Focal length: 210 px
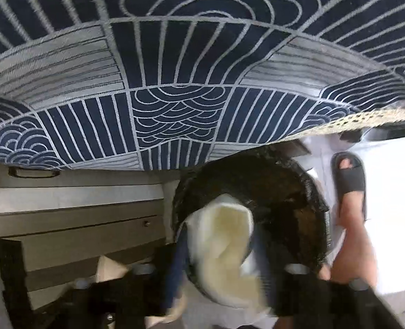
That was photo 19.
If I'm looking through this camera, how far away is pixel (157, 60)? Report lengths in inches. Approximately 3.9 in.
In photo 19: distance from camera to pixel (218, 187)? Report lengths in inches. Approximately 13.9 in.
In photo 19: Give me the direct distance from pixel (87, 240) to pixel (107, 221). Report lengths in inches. Approximately 4.9 in.
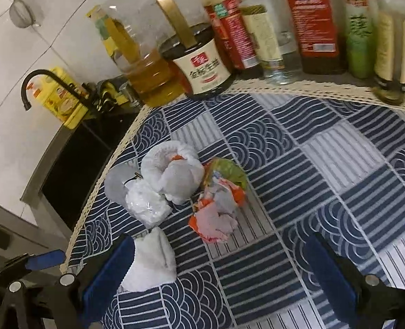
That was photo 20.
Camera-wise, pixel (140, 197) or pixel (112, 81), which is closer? Pixel (140, 197).
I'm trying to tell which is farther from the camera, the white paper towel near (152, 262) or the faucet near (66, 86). The faucet.
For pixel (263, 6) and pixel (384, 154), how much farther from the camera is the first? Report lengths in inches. Approximately 1.3 in.
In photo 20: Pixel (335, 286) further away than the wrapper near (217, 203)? No.
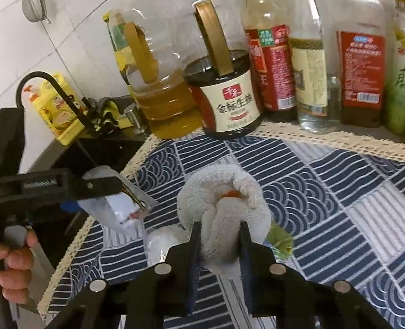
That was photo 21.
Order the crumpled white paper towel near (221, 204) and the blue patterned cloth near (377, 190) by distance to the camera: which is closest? The crumpled white paper towel.
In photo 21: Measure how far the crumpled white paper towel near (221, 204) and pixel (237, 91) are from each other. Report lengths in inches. Approximately 7.4 in.
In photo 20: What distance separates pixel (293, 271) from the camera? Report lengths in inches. Approximately 6.4 in.
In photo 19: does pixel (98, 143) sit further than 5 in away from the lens Yes.
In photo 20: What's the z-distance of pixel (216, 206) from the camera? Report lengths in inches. Approximately 7.4 in.
